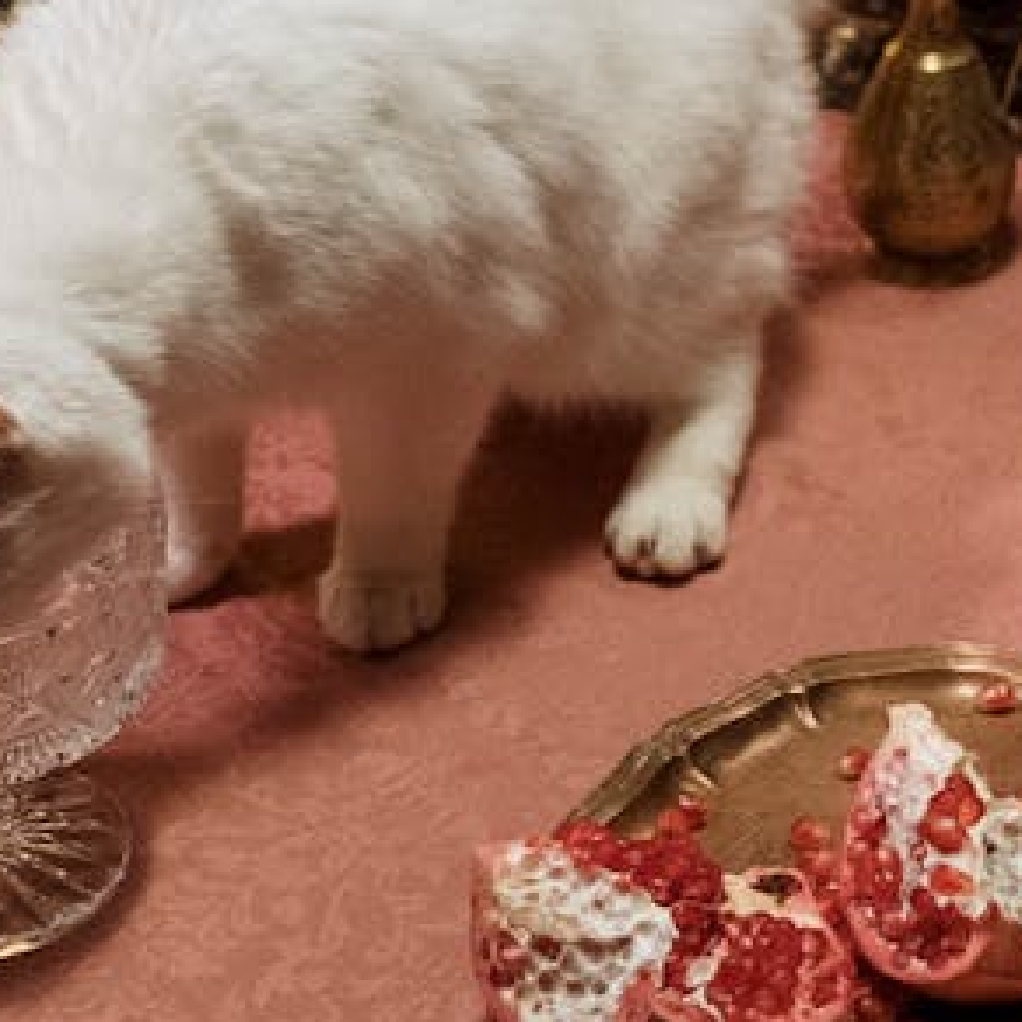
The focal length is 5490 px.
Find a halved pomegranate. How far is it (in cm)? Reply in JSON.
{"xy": [652, 960], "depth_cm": 166.0}
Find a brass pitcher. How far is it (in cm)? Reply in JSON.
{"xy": [936, 131], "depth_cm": 205.8}
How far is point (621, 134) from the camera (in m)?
1.932
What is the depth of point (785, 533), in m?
1.934
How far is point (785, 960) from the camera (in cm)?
168.2
